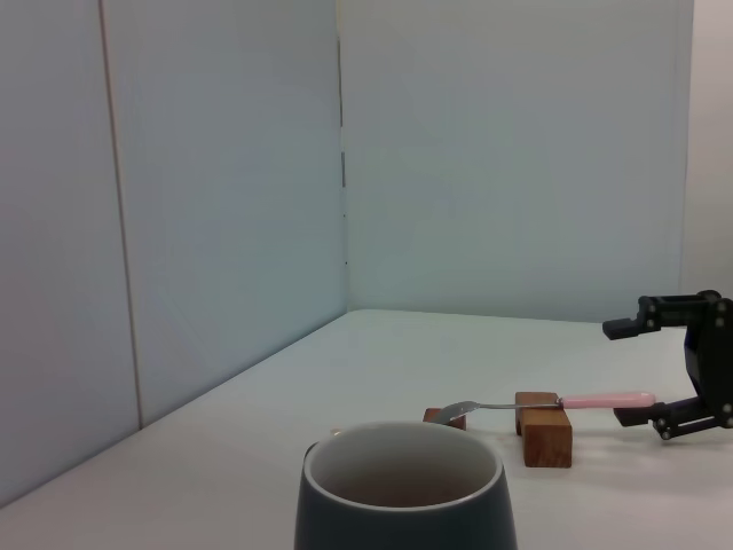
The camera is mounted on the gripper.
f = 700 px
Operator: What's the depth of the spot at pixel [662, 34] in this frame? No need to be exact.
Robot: Approximately 75 cm.
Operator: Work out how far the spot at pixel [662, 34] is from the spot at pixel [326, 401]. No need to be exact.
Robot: About 53 cm, straight-line.
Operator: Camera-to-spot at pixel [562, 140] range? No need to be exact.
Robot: It's 81 cm away.
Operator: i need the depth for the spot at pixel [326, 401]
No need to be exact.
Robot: Approximately 60 cm.
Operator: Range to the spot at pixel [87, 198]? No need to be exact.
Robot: Somewhere near 50 cm.
